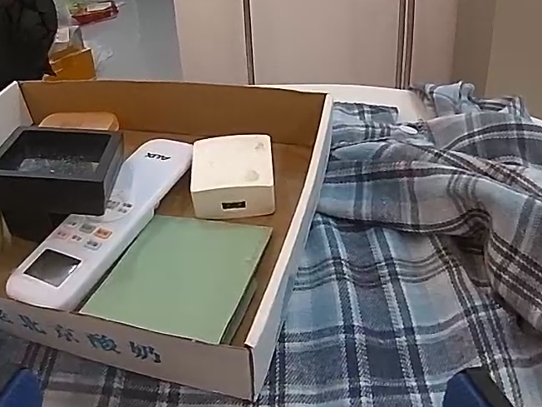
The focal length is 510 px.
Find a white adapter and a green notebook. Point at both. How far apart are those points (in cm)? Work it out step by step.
White adapter: pixel (233, 176), depth ≈ 27.2 cm
Green notebook: pixel (179, 278), depth ≈ 24.1 cm
Difference across the image ≈ 5.7 cm
Depth difference = 27.2 - 24.1 = 3.1 cm
Total distance = √(difference across the image² + depth difference²) = √(5.7² + 3.1²) = 6.5 cm
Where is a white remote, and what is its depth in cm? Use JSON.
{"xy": [91, 240], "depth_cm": 24.9}
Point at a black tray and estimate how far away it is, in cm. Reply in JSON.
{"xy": [51, 170], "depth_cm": 25.6}
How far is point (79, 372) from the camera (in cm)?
21.2
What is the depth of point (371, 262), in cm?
25.1
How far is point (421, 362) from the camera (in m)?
0.203
